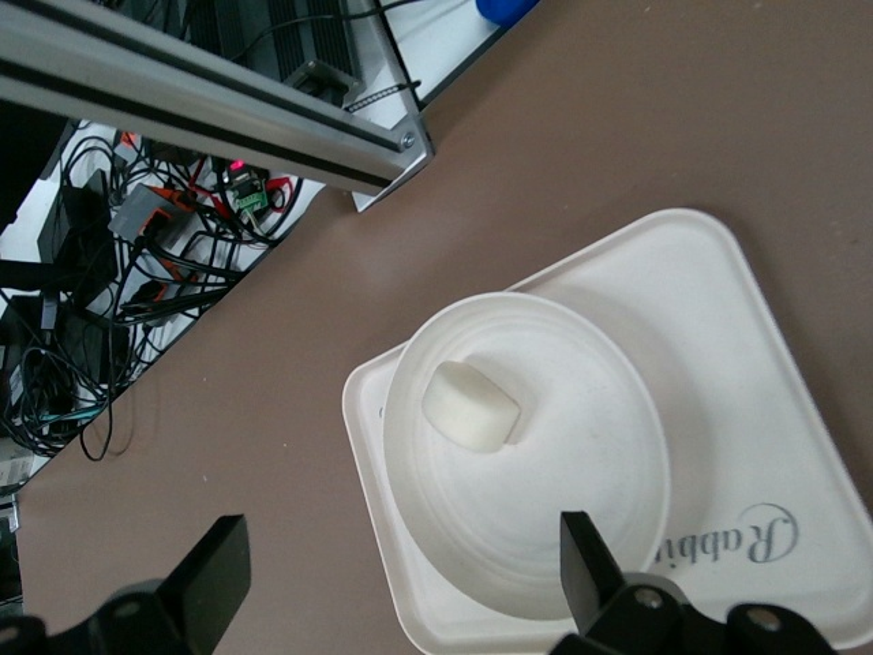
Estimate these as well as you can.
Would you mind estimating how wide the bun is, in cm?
approx. 6.1 cm
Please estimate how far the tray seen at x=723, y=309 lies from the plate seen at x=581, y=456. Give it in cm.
approx. 11.7 cm
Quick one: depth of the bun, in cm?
approx. 32.7 cm
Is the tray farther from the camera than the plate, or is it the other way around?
the plate
